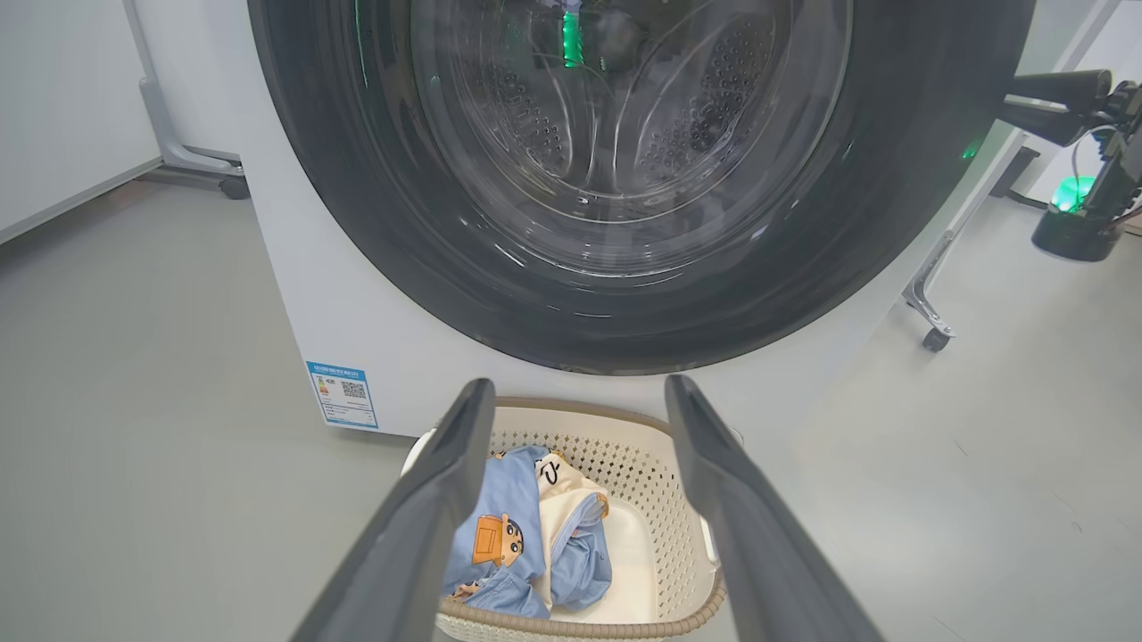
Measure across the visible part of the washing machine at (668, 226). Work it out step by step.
Actual size ≈ 58.8 cm
Edges: (260, 226), (946, 226)
Size in pixels = 946 − 260 = 686 px
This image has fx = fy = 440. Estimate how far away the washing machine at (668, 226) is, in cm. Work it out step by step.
Depth = focal length × actual size ÷ size in pixels = 440 × 58.8 ÷ 686 = 37.7 cm
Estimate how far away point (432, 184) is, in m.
0.347
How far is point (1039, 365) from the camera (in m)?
1.050
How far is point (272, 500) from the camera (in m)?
0.499
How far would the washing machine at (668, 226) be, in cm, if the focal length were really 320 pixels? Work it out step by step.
Depth = focal length × actual size ÷ size in pixels = 320 × 58.8 ÷ 686 = 27.4 cm
